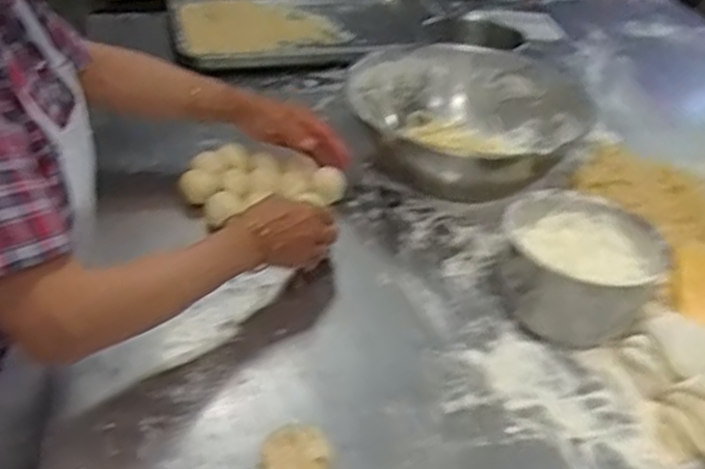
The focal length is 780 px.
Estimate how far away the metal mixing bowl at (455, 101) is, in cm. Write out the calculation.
Edges: (344, 93), (594, 121)
Physical size ≈ 34.4 cm
Size in the image = √((594 - 344)² + (121 - 93)²) = 252 px
Distance from the camera = focal length × physical size / size in the image = 780 × 34.4 / 252 = 106.5 cm
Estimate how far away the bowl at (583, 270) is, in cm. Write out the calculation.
Edges: (498, 267), (668, 267)
Physical size ≈ 17.5 cm
Size in the image = 668 - 498 = 170 px
Distance from the camera = focal length × physical size / size in the image = 780 × 17.5 / 170 = 80.3 cm
